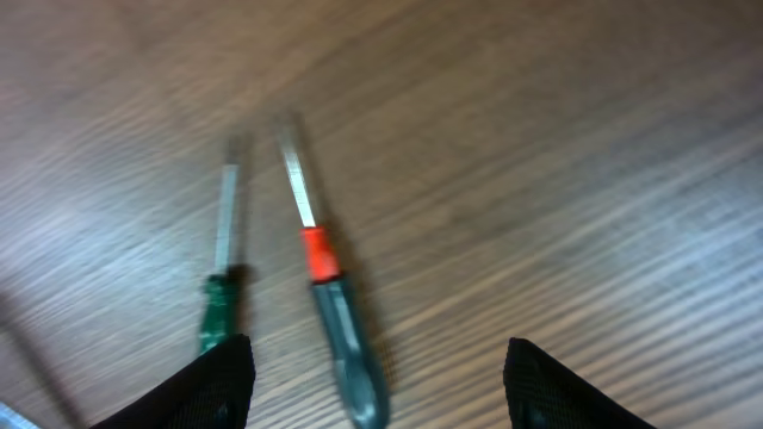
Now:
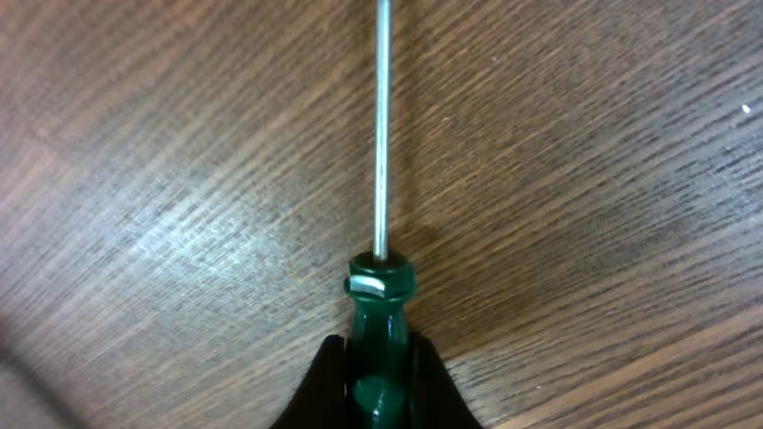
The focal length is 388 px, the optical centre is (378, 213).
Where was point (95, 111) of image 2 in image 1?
[96, 194]
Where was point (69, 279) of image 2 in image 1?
[61, 279]
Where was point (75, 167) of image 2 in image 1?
[79, 220]
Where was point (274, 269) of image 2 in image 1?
[179, 282]
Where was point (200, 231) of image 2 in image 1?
[142, 259]
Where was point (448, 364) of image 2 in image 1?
[262, 336]
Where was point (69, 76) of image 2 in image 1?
[86, 177]
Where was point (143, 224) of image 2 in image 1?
[112, 253]
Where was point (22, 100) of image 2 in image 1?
[57, 184]
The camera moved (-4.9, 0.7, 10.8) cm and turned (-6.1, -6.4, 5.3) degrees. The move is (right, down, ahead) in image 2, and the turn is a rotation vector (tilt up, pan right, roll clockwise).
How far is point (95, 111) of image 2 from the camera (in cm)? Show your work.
Same point in image 1: (96, 194)
Lens distortion: small
With the camera's turn undone = (96, 194) rotated by (6.1, 6.4, -5.3) degrees = (153, 178)
Shift in y = 178 - 111 = 67 px
Pixels from centre = 178 - 213 = -35 px
Depth = (focal length · move down - pixels from centre · move ahead) / shift = (388 · 0.7 - (-35) · 10.8) / 67 = (271.6 - (-378)) / 67 = 649.6 / 67 = 9.7 cm
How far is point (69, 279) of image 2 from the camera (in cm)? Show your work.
Same point in image 1: (61, 279)
Lens distortion: small
With the camera's turn undone = (61, 279) rotated by (6.1, 6.4, -5.3) degrees = (136, 258)
Shift in x = 136 - 69 = 67 px
Pixels from centre = 136 - 378 = -242 px
Depth = (focal length · move right - pixels from centre · move ahead) / shift = (388 · (-4.9) - (-242) · 10.8) / 67 = (-1901.2 - (-2613.6)) / 67 = 712.4 / 67 = 10.6 cm
